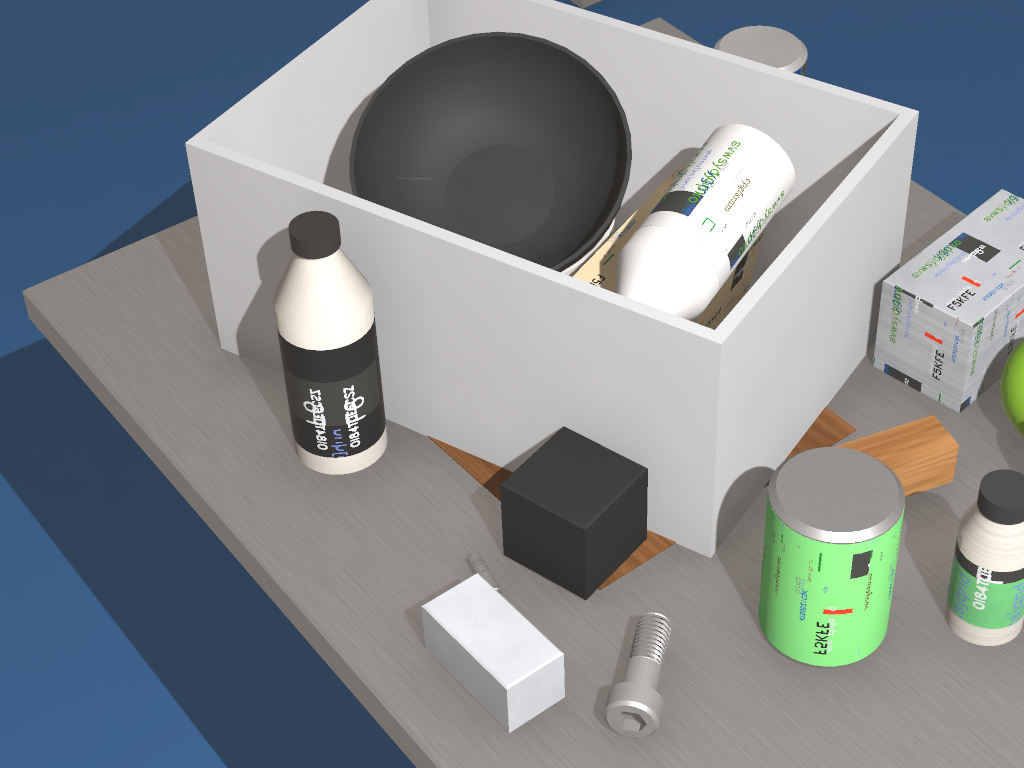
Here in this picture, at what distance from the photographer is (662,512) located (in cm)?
117.4

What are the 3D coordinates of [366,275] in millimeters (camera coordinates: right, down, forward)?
(-90, -67, 1198)

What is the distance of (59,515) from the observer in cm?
210.6

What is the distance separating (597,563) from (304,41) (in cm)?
180.4

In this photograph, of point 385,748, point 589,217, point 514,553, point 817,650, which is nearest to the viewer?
point 817,650

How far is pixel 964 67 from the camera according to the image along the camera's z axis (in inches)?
106.21

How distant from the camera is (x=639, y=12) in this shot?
283.4 cm

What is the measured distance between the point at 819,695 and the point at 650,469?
0.545 feet

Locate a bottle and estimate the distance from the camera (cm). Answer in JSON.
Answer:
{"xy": [705, 222], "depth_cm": 118.5}

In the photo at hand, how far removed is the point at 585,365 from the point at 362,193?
0.22m

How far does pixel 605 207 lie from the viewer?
1263 millimetres

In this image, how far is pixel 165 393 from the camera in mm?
1302

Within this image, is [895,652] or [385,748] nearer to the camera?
[895,652]

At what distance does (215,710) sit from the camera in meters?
1.90

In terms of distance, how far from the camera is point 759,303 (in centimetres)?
109.0

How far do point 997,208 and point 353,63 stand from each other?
1.464 ft

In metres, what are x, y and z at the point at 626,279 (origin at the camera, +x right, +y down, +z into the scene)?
(0.069, -0.063, 1.179)

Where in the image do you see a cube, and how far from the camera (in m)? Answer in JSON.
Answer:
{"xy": [574, 512], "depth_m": 1.118}

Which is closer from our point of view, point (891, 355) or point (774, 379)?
point (774, 379)
